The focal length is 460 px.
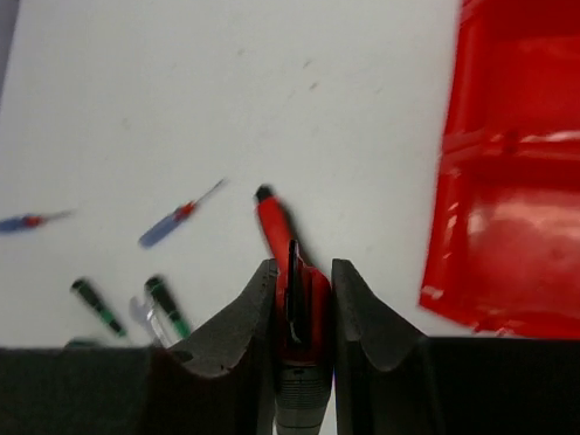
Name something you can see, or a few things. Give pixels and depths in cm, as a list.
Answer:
- blue-handled screwdriver (22, 223): 64.3 cm
- red-and-black utility knife (303, 326): 11.1 cm

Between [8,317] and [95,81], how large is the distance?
0.345 m

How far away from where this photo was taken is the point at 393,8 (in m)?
0.428

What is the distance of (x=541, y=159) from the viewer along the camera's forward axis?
281mm

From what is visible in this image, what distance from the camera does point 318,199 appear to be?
439 millimetres

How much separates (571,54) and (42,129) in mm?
667

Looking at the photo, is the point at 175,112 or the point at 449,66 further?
the point at 175,112

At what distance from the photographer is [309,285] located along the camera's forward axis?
0.386 ft

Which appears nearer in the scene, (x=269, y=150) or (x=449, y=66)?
(x=449, y=66)

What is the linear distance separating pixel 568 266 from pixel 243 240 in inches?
11.46

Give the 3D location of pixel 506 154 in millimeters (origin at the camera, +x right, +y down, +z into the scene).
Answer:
(140, -40, 289)

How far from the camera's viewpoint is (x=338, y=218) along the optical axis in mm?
426

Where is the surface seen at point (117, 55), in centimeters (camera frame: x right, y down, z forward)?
(-23.2, -21.8, 61.8)

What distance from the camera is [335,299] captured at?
111mm

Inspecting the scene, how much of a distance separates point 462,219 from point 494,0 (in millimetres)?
161

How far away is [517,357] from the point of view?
0.112ft

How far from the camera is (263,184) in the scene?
0.472m
